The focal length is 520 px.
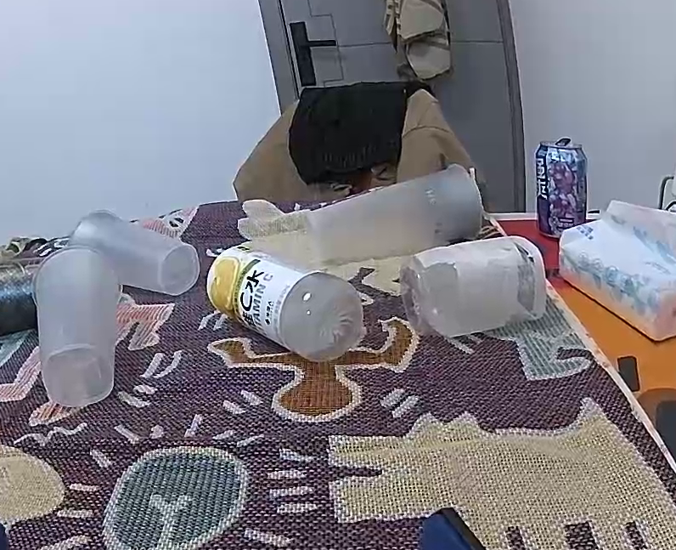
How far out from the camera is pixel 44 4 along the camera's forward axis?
158.3 cm

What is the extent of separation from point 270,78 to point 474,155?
79.2 centimetres

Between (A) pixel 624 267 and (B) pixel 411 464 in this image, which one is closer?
(B) pixel 411 464

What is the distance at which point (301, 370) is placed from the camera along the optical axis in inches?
14.47

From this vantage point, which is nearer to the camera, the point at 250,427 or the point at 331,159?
the point at 250,427

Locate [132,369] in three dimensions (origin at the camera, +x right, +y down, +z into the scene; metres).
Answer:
(-0.162, 0.073, 0.386)

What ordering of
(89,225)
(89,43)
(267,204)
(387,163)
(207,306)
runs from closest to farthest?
1. (207,306)
2. (89,225)
3. (267,204)
4. (387,163)
5. (89,43)

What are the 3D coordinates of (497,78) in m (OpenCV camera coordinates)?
(0.622, -0.738, 1.802)

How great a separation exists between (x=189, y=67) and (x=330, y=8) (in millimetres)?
549

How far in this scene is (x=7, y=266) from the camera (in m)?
0.452

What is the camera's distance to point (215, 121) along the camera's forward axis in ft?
5.981

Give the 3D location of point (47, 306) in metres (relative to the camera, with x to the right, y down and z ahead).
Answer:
(-0.240, 0.021, 0.387)

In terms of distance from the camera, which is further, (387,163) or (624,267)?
(387,163)

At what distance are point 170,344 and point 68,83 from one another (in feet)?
5.733

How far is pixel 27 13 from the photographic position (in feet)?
5.196

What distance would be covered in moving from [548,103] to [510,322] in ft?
4.853

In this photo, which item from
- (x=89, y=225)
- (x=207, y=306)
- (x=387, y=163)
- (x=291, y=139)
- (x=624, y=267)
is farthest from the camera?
(x=291, y=139)

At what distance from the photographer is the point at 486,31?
1.731m

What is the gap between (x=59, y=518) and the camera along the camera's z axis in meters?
0.236

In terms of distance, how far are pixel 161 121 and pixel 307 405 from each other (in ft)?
5.686

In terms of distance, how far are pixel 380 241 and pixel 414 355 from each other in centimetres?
20.6

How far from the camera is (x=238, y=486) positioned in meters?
0.260

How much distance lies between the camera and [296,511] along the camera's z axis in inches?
9.58
